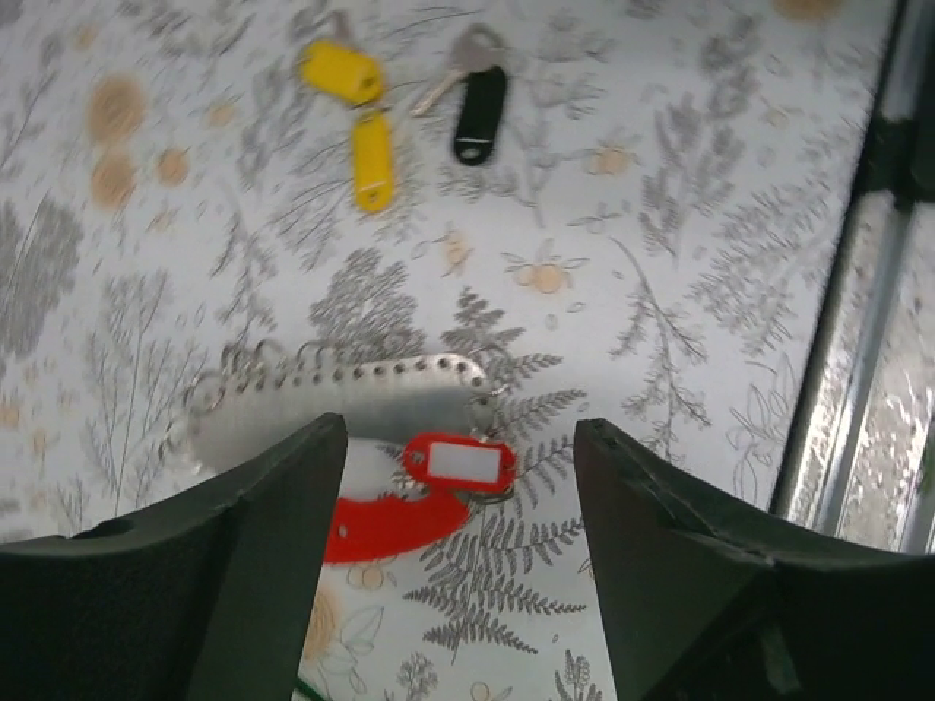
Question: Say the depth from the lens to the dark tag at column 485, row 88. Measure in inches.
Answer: I'd say 10.2 in.

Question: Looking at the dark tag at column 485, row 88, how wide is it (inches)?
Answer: I'd put it at 0.8 in.

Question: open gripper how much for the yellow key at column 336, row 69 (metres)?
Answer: Best guess: 0.023 m.

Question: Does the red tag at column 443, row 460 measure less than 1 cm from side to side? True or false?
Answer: false

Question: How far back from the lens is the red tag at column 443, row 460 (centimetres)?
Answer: Close to 24.4 cm.

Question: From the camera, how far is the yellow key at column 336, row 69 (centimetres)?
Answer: 27.3 cm.

